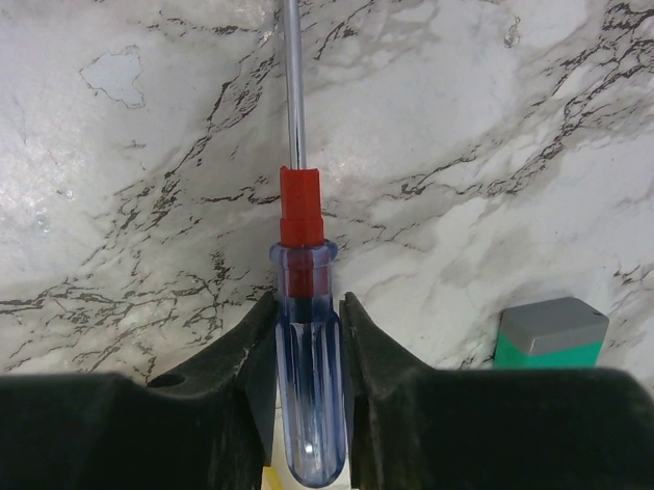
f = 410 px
dist the spot at pixel column 502, row 287 to the spot at pixel column 564, row 345, in cm? A rough figure will do. Number only. 4
How far is the spot at pixel column 402, row 101 from the spot at pixel column 107, row 56, in cm? A rough figure will do. Number only. 9
Do you think the spot at pixel column 107, row 56 or the spot at pixel column 502, row 287 is closer to the camera? spot at pixel column 107, row 56
